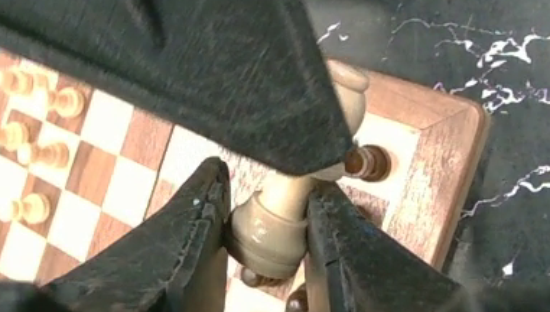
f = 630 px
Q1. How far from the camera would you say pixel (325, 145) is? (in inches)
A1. Roughly 4.0 inches.

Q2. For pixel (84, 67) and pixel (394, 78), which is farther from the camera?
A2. Pixel (394, 78) is further.

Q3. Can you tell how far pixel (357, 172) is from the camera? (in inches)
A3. About 9.9 inches from the camera.

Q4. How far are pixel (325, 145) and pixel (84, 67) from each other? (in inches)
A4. Around 1.5 inches, point to point.

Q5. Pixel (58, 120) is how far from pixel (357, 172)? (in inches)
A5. Somewhere around 7.6 inches.

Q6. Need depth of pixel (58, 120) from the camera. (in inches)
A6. Roughly 14.1 inches from the viewpoint.

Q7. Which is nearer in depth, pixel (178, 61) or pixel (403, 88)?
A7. Pixel (178, 61), I think.

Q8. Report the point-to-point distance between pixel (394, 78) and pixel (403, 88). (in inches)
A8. That's roughly 0.3 inches.

